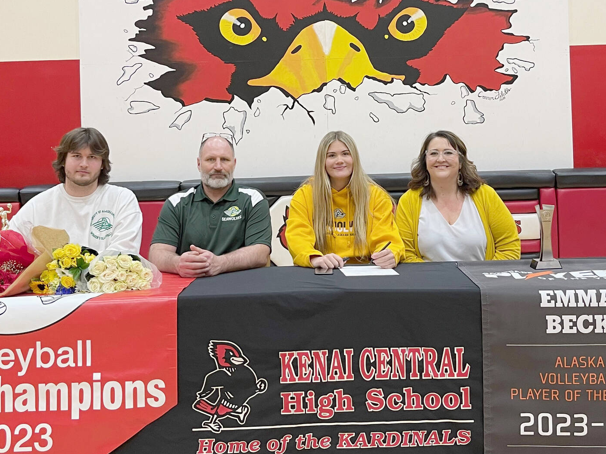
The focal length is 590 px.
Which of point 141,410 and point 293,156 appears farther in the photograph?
point 293,156

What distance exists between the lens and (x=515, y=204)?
3809 mm

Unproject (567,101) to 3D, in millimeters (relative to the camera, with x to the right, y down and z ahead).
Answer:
(1868, -888, 4077)

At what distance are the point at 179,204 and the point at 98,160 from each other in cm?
42

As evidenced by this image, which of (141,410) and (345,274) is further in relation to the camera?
(345,274)

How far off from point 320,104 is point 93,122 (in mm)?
1605

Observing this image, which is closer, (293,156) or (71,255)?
(71,255)

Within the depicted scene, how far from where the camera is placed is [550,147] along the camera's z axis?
4.10m

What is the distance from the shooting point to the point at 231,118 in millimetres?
4155

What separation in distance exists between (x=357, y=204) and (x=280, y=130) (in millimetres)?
1720

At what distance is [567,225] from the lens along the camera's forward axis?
3795 mm

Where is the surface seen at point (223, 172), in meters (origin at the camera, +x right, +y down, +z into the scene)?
(-0.36, -0.25, 2.66)

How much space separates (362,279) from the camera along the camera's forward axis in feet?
6.70

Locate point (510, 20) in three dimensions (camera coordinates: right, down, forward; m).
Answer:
(1.45, -1.45, 4.06)

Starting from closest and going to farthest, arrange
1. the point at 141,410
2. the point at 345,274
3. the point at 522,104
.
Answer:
1. the point at 141,410
2. the point at 345,274
3. the point at 522,104

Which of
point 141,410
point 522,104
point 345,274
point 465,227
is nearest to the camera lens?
point 141,410

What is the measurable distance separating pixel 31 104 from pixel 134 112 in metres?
0.74

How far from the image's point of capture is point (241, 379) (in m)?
1.86

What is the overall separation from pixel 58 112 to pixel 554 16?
3.56 metres

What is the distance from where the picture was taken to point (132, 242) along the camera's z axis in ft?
8.81

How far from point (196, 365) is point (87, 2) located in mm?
3276

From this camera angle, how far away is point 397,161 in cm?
416

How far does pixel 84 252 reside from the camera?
2130mm
